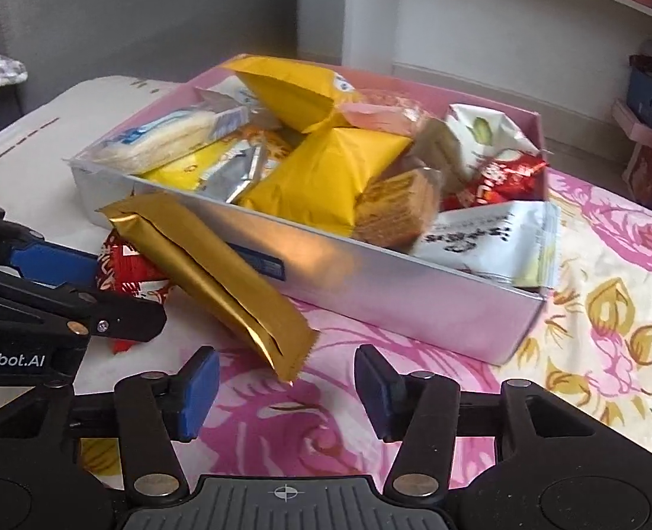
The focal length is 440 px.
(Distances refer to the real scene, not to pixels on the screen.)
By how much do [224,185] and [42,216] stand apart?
139 millimetres

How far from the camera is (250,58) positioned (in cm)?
25.1

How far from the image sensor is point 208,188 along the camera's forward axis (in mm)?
225

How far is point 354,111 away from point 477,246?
0.113 m

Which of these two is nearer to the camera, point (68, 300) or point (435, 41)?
point (68, 300)

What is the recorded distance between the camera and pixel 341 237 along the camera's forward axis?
17.8 cm

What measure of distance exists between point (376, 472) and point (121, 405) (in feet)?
0.358

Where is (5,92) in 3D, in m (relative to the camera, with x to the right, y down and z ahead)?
(-0.379, -0.205, 0.394)

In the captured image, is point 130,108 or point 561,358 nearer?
point 561,358

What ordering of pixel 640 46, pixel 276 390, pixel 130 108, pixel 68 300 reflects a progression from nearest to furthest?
pixel 68 300 < pixel 276 390 < pixel 130 108 < pixel 640 46

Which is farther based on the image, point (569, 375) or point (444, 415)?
point (569, 375)

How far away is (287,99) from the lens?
246mm

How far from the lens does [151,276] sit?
175 mm

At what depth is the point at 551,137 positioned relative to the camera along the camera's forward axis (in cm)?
107.5

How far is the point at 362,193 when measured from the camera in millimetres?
227

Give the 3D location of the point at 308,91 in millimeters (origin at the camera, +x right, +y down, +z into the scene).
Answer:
(-9, -98, 236)

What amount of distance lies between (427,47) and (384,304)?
1086mm

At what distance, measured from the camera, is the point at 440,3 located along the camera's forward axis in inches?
37.94

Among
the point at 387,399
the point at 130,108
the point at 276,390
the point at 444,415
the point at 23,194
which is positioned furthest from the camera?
the point at 130,108

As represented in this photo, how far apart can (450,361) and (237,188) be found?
0.136m

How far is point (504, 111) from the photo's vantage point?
29.7 cm

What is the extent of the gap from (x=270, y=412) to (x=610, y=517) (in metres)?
0.142

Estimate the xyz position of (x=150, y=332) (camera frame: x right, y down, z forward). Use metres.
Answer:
(-0.074, 0.029, 0.175)
